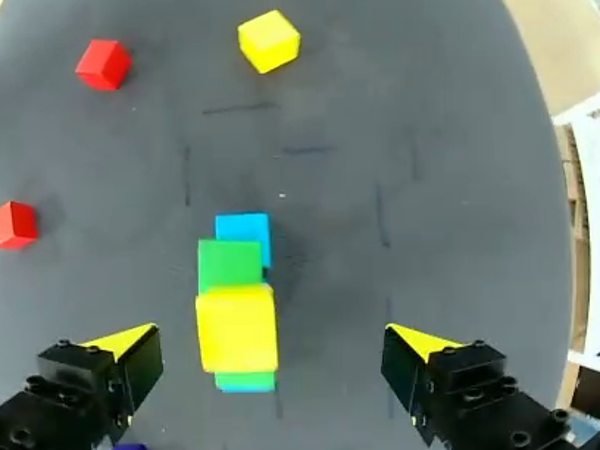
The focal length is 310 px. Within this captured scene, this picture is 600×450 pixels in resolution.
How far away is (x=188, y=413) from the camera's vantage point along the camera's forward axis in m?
0.190

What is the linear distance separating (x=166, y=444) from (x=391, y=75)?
345 mm

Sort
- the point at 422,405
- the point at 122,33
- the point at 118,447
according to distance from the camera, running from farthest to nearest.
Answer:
the point at 122,33
the point at 118,447
the point at 422,405

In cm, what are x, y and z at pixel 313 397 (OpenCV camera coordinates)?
(1.1, 12.3, 19.7)

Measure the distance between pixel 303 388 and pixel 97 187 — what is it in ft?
0.694

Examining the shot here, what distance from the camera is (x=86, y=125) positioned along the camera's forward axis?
0.658ft

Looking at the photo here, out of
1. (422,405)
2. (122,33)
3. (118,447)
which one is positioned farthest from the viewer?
(122,33)

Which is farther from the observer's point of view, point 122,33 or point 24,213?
point 122,33

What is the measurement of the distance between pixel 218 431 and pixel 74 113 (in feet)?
0.928

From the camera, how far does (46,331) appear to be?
185 millimetres

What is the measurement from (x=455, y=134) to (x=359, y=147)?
0.273ft

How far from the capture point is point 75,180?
19.7 centimetres

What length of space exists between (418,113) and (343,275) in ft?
0.442

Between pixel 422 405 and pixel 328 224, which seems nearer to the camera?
pixel 422 405

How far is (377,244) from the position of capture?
0.208 m

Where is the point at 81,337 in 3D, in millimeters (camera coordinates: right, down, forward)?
(-169, 90, 188)

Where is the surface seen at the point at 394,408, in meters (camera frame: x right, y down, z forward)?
(0.074, 0.139, 0.200)

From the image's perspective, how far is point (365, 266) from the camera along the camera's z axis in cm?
20.6

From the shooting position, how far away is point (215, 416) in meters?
0.191

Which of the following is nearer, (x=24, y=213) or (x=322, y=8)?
(x=24, y=213)

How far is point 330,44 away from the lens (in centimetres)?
21.7

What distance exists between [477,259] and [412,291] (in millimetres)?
61

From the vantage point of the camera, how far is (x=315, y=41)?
0.216 meters
